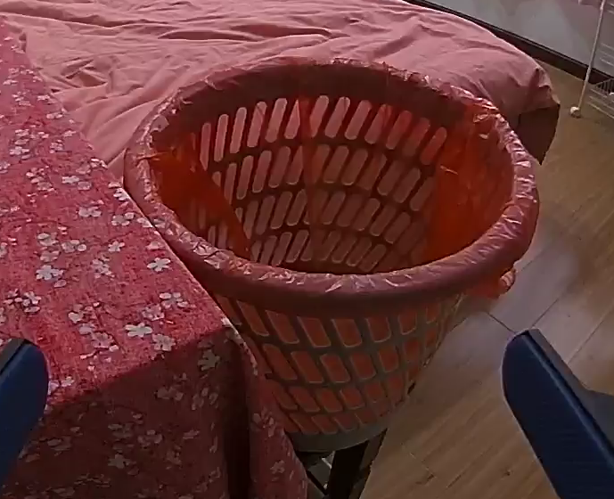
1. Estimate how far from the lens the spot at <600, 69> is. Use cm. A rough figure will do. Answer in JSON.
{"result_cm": 213}
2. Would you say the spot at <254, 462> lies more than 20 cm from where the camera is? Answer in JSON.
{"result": true}
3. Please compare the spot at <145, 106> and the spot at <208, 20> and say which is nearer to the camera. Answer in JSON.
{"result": "spot at <145, 106>"}
